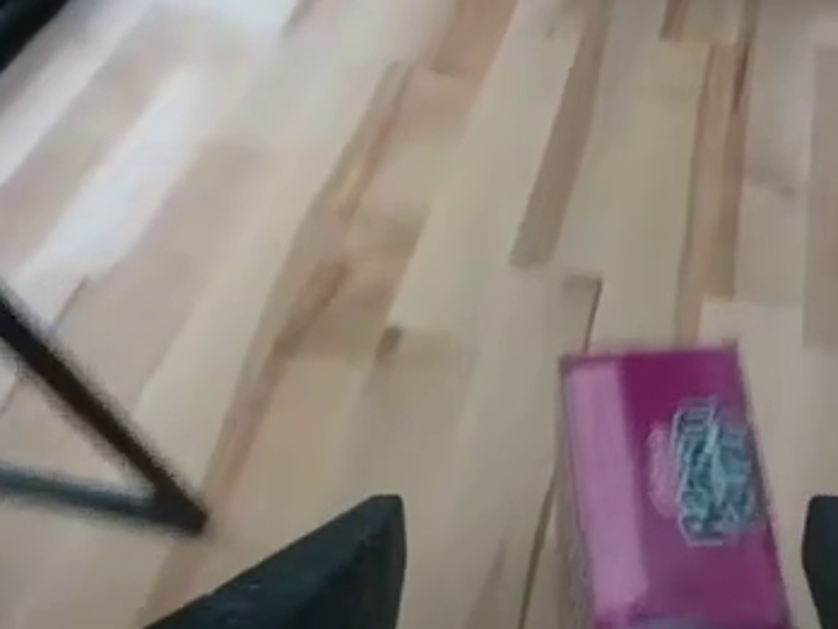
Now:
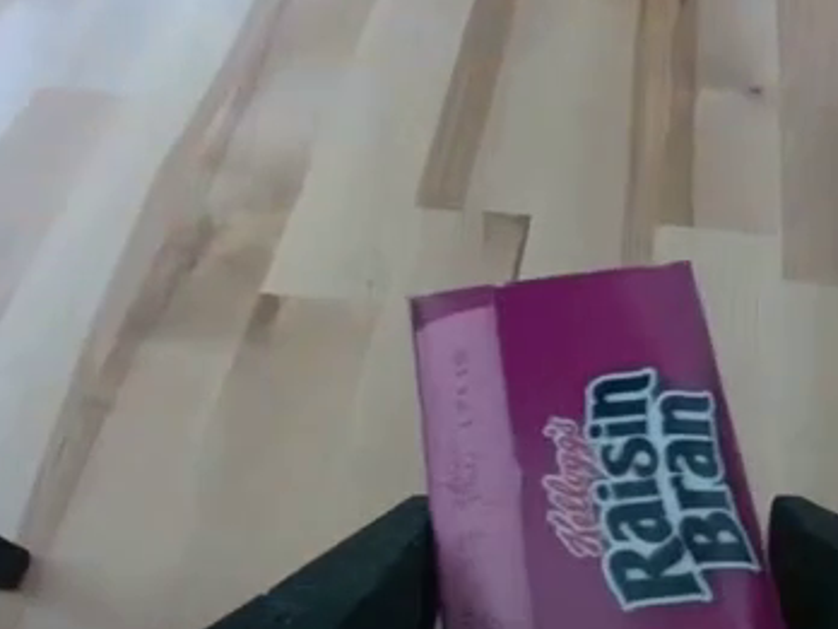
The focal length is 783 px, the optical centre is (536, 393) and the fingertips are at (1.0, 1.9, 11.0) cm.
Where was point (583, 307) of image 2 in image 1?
[680, 370]
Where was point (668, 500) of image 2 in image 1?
[717, 484]
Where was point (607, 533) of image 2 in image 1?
[681, 504]
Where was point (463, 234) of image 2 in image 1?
[548, 291]
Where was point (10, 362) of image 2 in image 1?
[189, 364]
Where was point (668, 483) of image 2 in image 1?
[718, 475]
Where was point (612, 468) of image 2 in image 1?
[685, 467]
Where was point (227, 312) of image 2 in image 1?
[360, 338]
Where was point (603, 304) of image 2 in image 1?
[692, 369]
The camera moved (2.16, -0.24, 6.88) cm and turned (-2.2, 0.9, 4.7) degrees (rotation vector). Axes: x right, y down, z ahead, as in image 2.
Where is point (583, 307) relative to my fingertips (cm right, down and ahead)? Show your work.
Same point in image 1: (680, 370)
Lens distortion: small
Without the rotation = (680, 370) rotated by (2.2, -0.9, -4.7) degrees = (664, 329)
Disparity in x = 664 - 583 = 81 px
Pixels from centre = 664 - 536 = 128 px
Depth = (focal length * move right - pixels from centre * move ahead) / disparity = (783 * 2.16 - 128 * 6.88) / 81 = (1691.28 - 880.64) / 81 = 810.64 / 81 = 10.0 cm
Right of the camera = (x - centre x) * depth / focal length = (583 - 536) * 10.0 / 783 = 0.6 cm
Down from the camera = (y - centre y) * depth / focal length = (307 - 393) * 10.0 / 783 = -1.1 cm
From the fingertips = (right, down, depth) - fingertips = (0.6, -1.1, 10.0) - (1.0, 1.9, 11.0) = (-0.4, -3.0, -1.0) cm
Between the fingers? no
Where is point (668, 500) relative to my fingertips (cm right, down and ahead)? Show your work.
Same point in image 1: (717, 484)
Lens distortion: small
Without the rotation = (717, 484) rotated by (2.2, -0.9, -4.7) degrees = (709, 439)
Disparity in y = 439 - 500 = -61 px
Pixels from centre = 439 - 393 = 46 px
Depth = (focal length * move down - pixels from centre * move ahead) / disparity = (783 * (-0.24) - 46 * 6.88) / (-61) = (-187.92 - 316.48) / (-61) = -504.4 / (-61) = 8.3 cm
Right of the camera = (x - centre x) * depth / focal length = (668 - 536) * 8.3 / 783 = 1.4 cm
Down from the camera = (y - centre y) * depth / focal length = (500 - 393) * 8.3 / 783 = 1.1 cm
From the fingertips = (right, down, depth) - fingertips = (1.4, 1.1, 8.3) - (1.0, 1.9, 11.0) = (0.4, -0.8, -2.7) cm
Between the fingers? maybe
